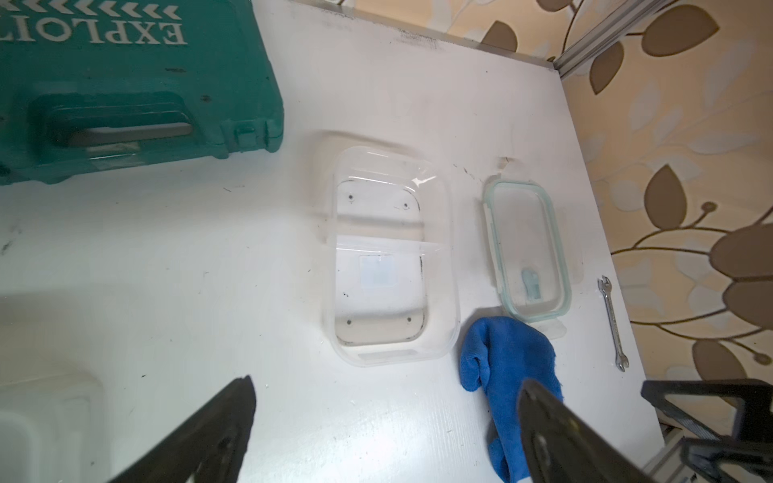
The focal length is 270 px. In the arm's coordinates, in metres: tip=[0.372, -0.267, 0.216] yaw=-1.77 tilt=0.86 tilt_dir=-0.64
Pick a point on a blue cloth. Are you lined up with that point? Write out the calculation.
Blue cloth: pixel (507, 367)
Spot straight below the gripper: (297, 350)
Offset right in the image ≈ 0.235 m
Offset up in the image ≈ -0.022 m
Image right, in the arm's axes = (cos(yaw), sin(yaw)) = (cos(-1.77), sin(-1.77)) = (-0.198, -0.980)
Image up, in the arm's axes = (-sin(yaw), cos(yaw)) = (0.980, -0.198)
Move = offset right × image right + offset up × image up = 0.235 × (-0.198, -0.980) + (-0.022) × (0.980, -0.198) = (-0.068, -0.226) m
Target = tip + move = (0.372, -0.267) + (-0.068, -0.226) = (0.304, -0.493) m
Length of the move = √((-0.068)² + (-0.226)²) = 0.236 m
Lined up (within 0.02 m)? 0.236 ≥ 0.02, so no
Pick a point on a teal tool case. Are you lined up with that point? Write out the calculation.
Teal tool case: pixel (125, 83)
Spot straight below the gripper: (297, 350)
Offset right in the image ≈ -0.151 m
Offset up in the image ≈ 0.186 m
Image right, in the arm's axes = (cos(yaw), sin(yaw)) = (cos(-1.77), sin(-1.77)) = (-0.198, -0.980)
Image up, in the arm's axes = (-sin(yaw), cos(yaw)) = (0.980, -0.198)
Move = offset right × image right + offset up × image up = -0.151 × (-0.198, -0.980) + 0.186 × (0.980, -0.198) = (0.212, 0.111) m
Target = tip + move = (0.372, -0.267) + (0.212, 0.111) = (0.584, -0.156) m
Length of the move = √(0.212² + 0.111²) = 0.239 m
Lined up (within 0.02 m)? 0.239 ≥ 0.02, so no
